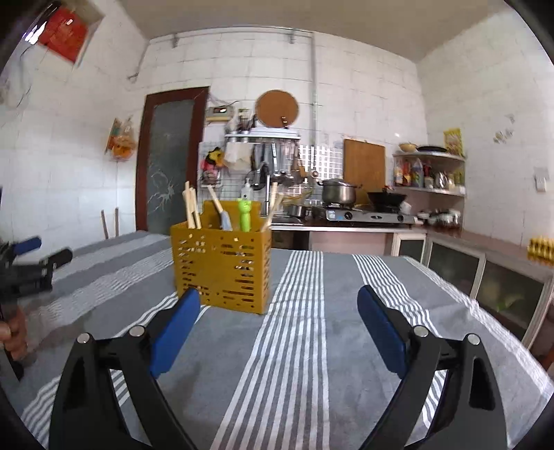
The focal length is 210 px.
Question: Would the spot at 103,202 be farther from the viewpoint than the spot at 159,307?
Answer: Yep

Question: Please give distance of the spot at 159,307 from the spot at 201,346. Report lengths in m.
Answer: 0.121 meters

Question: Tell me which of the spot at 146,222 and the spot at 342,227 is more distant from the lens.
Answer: The spot at 146,222

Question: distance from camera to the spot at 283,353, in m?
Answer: 0.219 meters

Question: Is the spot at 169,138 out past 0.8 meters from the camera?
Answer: Yep

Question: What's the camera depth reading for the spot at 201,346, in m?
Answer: 0.218 meters

